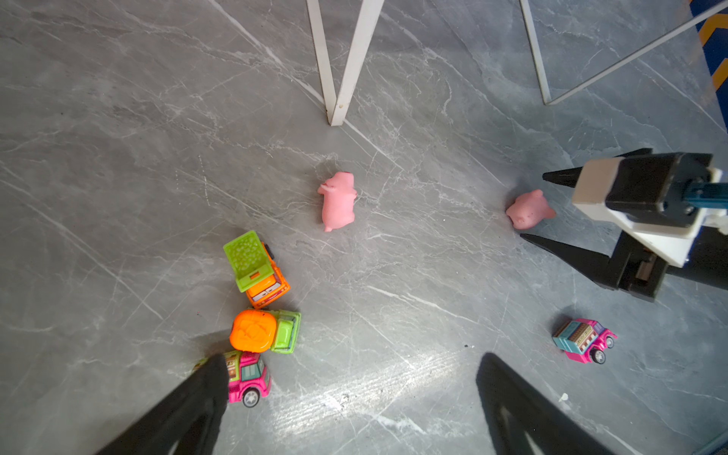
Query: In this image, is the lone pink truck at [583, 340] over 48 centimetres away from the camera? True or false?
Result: false
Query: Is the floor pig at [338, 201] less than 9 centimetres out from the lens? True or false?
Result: false
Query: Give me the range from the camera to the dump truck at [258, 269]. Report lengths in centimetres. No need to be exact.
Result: About 18 centimetres from the camera.
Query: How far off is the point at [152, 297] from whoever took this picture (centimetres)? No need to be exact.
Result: I'd estimate 19 centimetres.
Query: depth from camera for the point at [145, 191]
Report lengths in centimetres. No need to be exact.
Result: Roughly 20 centimetres.
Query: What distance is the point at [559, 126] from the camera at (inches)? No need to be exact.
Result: Roughly 13 inches.
